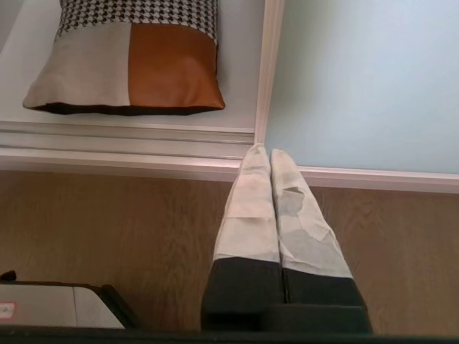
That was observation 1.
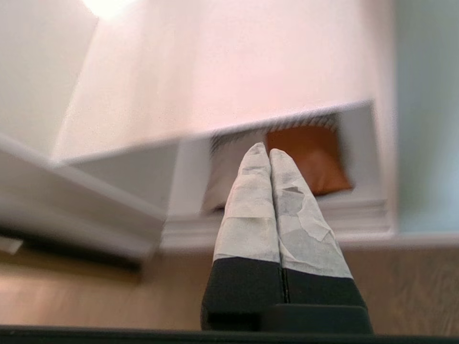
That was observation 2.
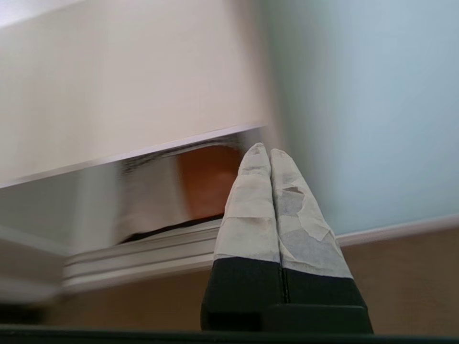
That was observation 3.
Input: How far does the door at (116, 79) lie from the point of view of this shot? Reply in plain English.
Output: 0.619 meters.
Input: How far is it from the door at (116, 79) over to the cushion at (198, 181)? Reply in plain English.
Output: About 0.357 meters.
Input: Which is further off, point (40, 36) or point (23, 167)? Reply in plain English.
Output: I think point (40, 36).
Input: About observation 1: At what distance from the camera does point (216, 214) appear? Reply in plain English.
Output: It's 0.760 meters away.
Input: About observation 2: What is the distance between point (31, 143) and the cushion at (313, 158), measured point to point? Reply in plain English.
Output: Around 0.678 meters.
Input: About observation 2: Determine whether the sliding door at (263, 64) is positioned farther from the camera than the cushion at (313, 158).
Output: No
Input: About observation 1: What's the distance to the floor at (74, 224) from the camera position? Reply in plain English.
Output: The camera is 0.754 meters from the floor at (74, 224).
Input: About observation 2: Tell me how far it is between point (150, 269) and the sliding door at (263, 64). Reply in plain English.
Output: It's about 0.878 meters.
